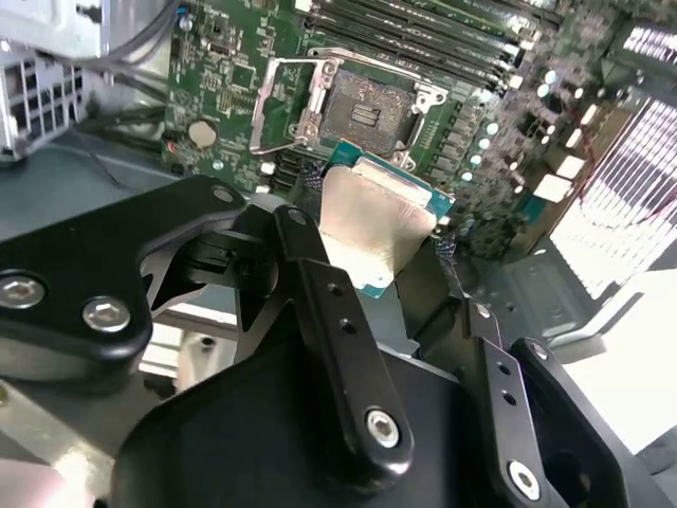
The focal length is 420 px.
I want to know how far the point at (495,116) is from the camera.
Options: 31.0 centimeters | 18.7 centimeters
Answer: 31.0 centimeters
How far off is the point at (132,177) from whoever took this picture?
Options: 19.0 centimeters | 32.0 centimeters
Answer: 32.0 centimeters
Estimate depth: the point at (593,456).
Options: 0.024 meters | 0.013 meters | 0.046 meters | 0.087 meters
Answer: 0.087 meters
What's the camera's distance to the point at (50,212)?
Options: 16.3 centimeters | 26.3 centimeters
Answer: 26.3 centimeters
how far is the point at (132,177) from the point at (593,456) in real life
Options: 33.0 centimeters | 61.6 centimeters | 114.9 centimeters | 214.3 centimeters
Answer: 33.0 centimeters
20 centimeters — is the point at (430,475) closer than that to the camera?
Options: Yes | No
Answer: Yes
